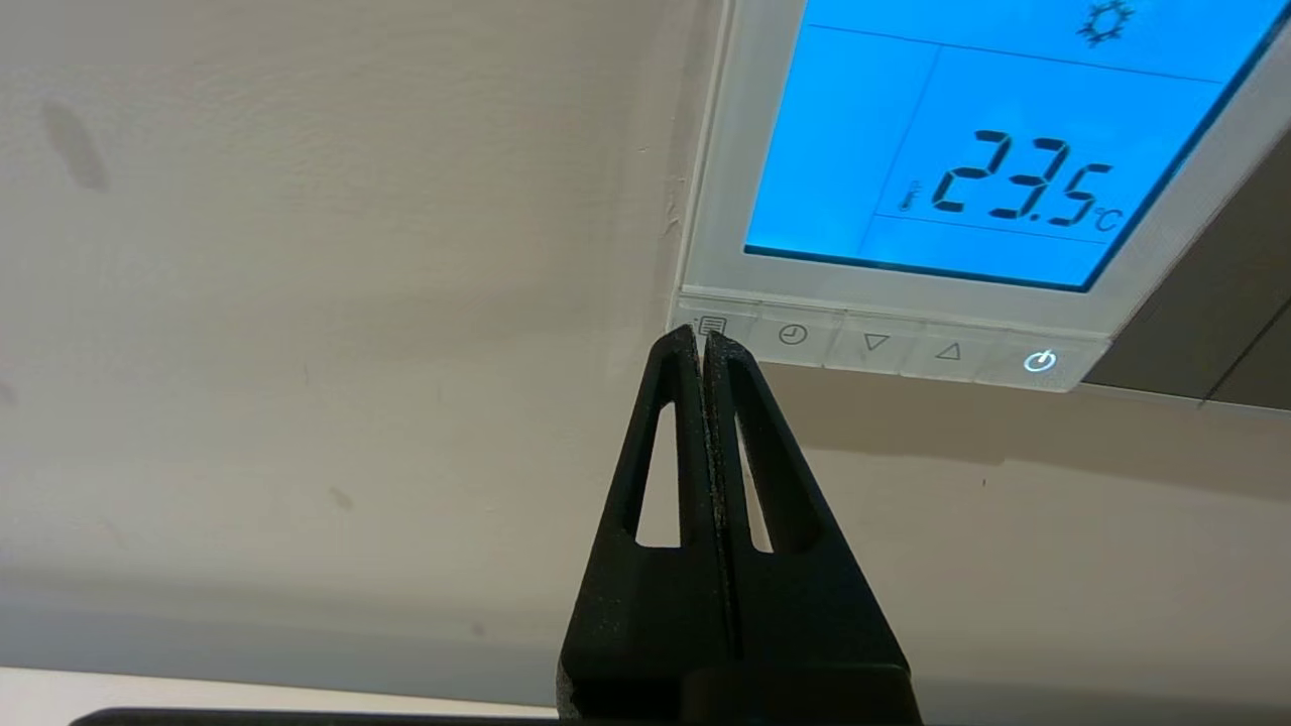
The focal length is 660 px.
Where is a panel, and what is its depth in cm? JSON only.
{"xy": [721, 180], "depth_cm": 10.5}
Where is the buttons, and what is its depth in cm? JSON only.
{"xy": [875, 344], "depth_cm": 12.6}
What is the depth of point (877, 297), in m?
0.120
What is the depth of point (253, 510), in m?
0.203
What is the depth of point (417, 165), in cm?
12.2
